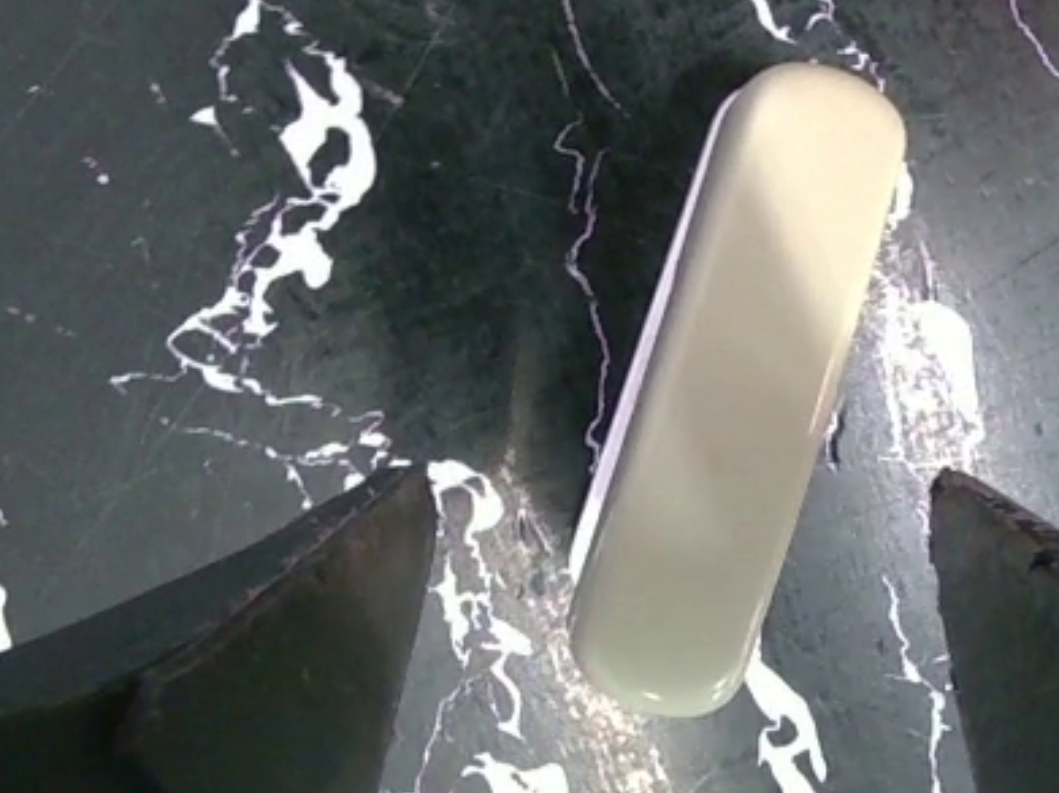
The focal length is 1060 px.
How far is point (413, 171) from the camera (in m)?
0.20
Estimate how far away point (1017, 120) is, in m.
0.20
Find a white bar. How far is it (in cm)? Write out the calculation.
Position in the image: (724, 412)
Endpoints: (625, 706), (837, 72)
Size in the image = √((837 - 625)² + (706 - 72)²) = 669 px
True size ≈ 10.4 cm
Distance from the camera = focal length · true size / size in the image = 1060 · 10.4 / 669 = 16.5 cm
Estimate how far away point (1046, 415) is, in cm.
21.4
